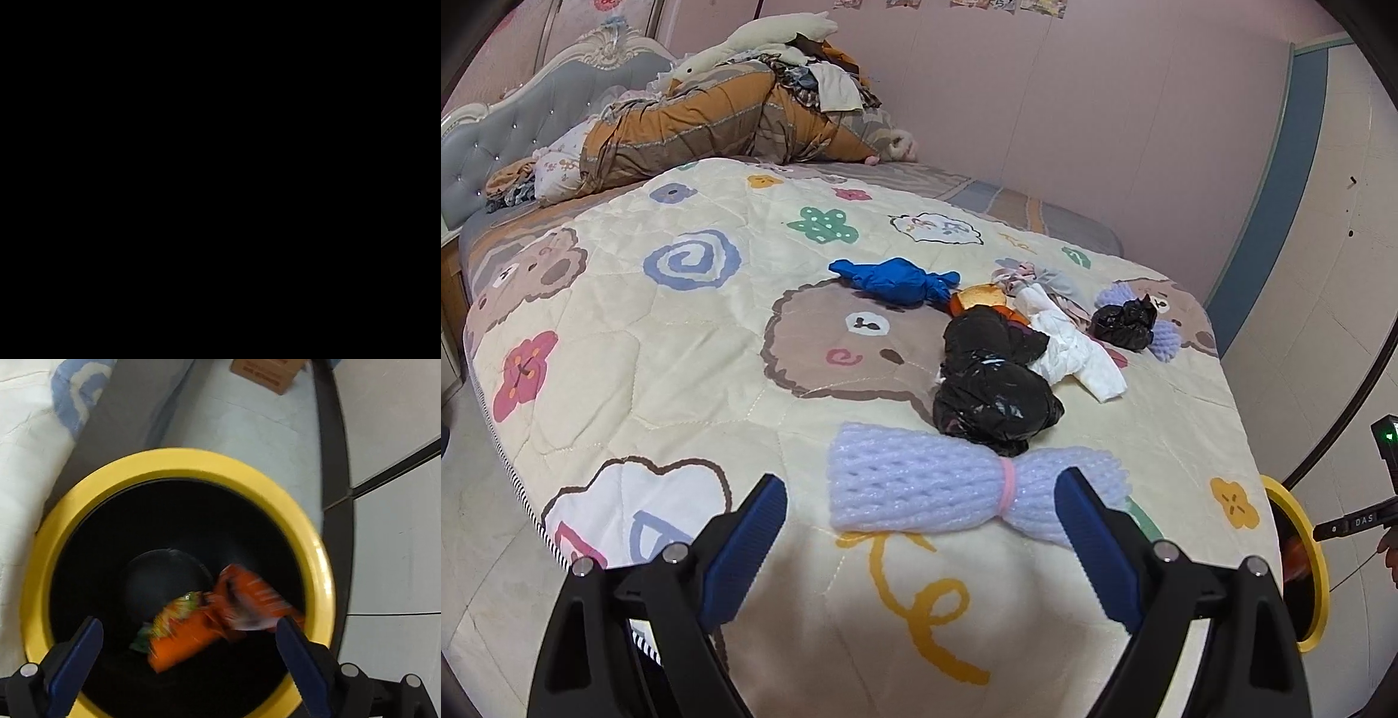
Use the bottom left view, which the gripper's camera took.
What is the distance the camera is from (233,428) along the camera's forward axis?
910mm

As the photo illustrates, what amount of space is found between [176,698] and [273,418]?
1.071 metres

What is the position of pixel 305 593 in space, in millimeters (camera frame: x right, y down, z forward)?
(84, 52, 232)

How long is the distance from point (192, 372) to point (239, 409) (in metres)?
0.277

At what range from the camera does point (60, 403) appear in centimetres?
13.8

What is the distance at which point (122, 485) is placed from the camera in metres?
0.193

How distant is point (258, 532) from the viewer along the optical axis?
262mm

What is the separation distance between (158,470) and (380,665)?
62.7 cm

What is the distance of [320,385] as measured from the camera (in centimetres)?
109.5

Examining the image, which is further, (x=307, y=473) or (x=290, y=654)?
(x=307, y=473)

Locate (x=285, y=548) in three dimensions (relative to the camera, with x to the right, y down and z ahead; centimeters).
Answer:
(6.5, 0.9, 24.7)

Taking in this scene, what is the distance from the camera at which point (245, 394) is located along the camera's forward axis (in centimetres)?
98.3

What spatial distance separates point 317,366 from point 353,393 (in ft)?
1.761

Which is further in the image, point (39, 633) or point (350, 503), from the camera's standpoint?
point (350, 503)

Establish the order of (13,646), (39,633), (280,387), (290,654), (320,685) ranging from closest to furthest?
(320,685) < (290,654) < (13,646) < (39,633) < (280,387)

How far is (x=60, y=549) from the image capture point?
6.58 inches

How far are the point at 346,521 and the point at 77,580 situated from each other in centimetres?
79.0

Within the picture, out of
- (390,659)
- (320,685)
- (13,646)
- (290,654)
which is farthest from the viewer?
(390,659)

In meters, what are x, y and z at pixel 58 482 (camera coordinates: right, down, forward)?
(-0.126, -0.046, 0.165)

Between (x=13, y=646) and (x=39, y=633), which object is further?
(x=39, y=633)

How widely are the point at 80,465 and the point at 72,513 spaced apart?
53 millimetres

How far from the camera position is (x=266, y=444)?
37.12 inches

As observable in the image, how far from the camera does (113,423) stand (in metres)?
0.247
